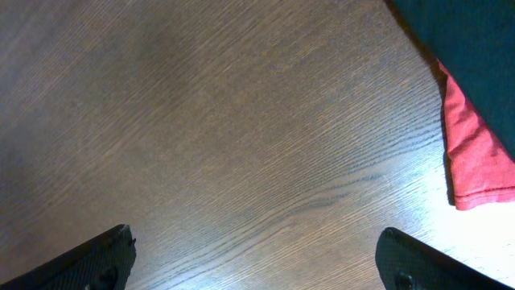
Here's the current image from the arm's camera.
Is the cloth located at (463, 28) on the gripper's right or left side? Right, I think.
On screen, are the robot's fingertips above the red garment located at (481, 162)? No.
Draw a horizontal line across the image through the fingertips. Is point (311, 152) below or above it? In the image, point (311, 152) is above the fingertips.
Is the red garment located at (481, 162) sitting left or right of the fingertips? right
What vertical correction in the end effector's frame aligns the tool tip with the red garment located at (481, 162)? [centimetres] You'd move 3.7 centimetres down.
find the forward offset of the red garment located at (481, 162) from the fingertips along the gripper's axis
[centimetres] 12.8 centimetres more.
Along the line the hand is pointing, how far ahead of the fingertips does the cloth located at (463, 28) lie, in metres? Looks like 0.150 metres.
